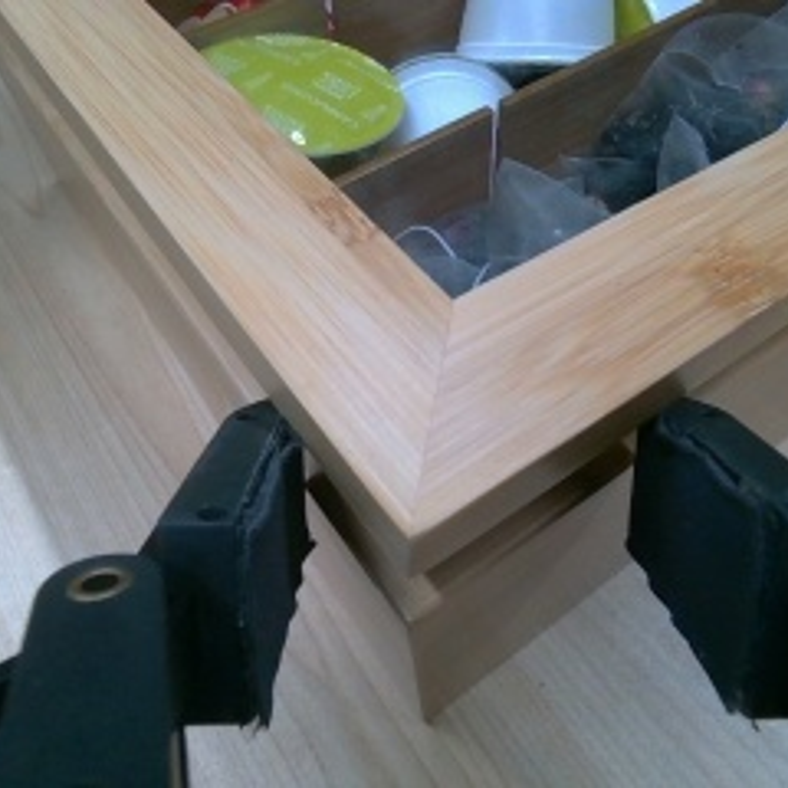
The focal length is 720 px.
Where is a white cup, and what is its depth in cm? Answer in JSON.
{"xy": [540, 41], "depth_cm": 19.0}
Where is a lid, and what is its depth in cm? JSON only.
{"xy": [326, 93], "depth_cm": 16.8}
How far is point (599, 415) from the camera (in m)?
0.078
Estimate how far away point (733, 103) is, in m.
0.163
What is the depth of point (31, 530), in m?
0.184
